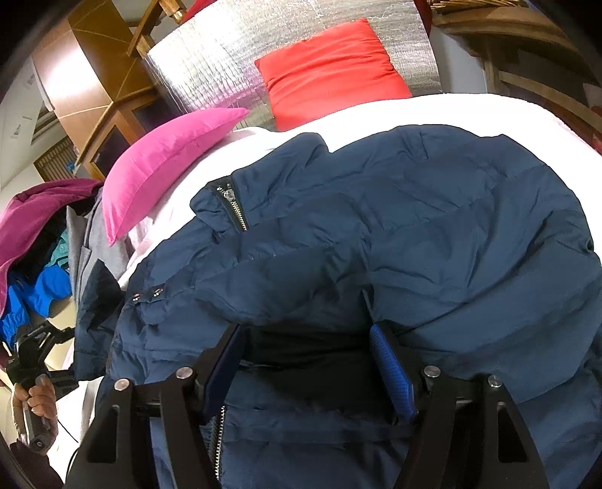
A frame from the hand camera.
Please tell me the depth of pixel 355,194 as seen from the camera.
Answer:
16.4 cm
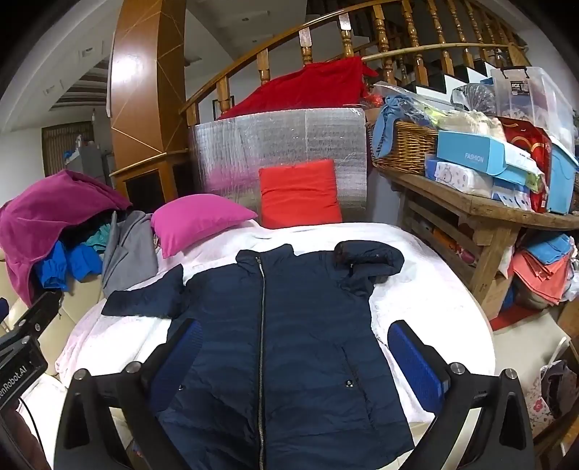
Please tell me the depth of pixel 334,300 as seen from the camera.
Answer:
51.4 cm
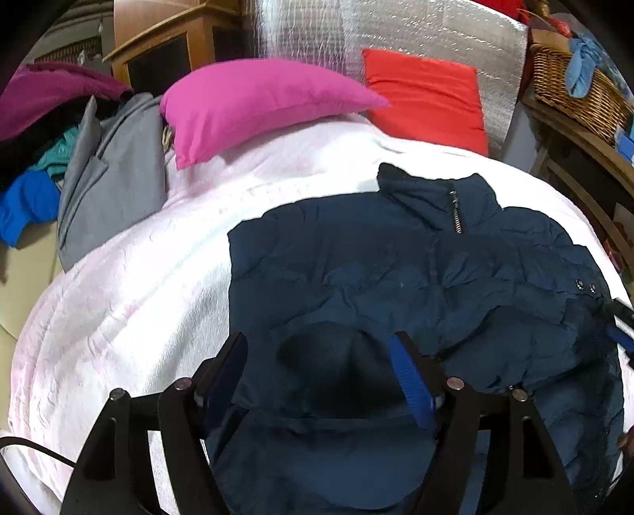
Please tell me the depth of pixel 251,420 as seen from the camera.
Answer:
13.8 cm
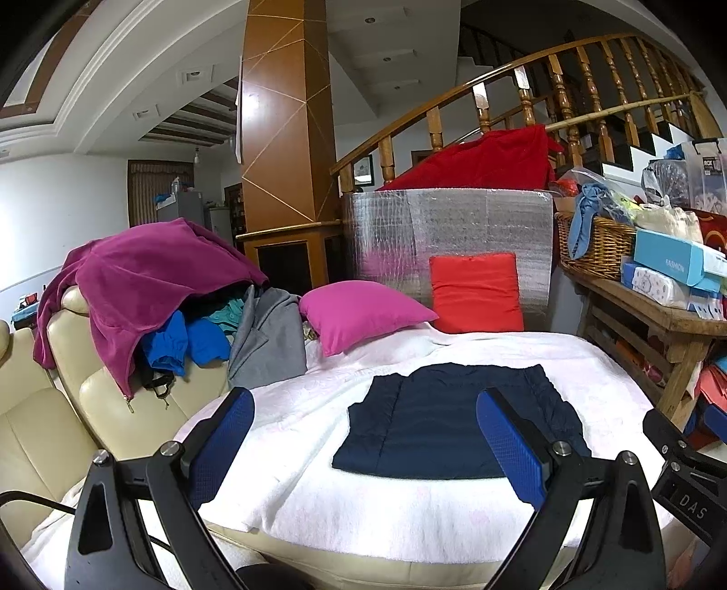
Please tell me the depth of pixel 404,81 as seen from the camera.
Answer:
296.0 cm
